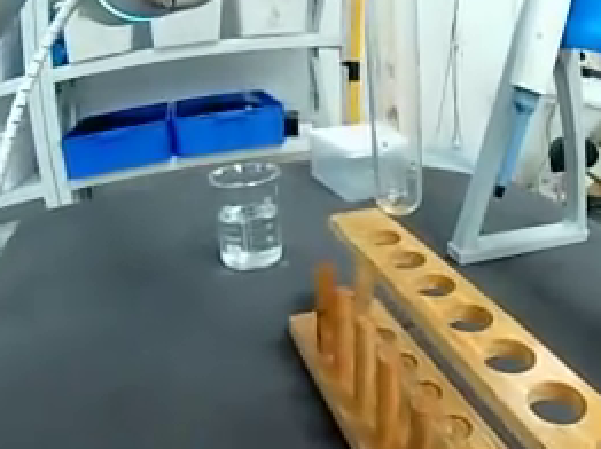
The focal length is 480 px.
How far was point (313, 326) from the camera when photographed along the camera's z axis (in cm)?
32.3

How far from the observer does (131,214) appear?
604mm

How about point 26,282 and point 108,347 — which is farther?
point 26,282

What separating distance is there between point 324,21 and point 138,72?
89.0 cm

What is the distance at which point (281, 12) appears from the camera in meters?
1.674

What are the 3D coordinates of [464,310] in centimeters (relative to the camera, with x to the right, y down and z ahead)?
(7.3, 3.8, 20.6)

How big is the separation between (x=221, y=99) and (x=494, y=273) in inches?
78.21

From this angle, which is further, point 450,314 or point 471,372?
point 450,314

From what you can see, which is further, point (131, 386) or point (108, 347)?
point (108, 347)

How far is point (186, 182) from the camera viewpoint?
2.335ft

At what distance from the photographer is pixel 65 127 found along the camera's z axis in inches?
73.64

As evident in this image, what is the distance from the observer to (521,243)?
42.9cm

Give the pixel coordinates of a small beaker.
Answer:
(244, 216)

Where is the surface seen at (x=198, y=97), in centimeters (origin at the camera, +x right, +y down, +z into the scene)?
(-50.4, -62.1, 226.6)

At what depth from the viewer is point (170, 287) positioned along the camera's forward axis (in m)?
0.418

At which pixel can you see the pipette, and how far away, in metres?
(533, 49), 0.316 metres

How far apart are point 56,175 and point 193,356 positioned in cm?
164.5

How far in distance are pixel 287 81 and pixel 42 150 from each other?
1.224 metres

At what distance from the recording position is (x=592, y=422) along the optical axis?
13.0 centimetres
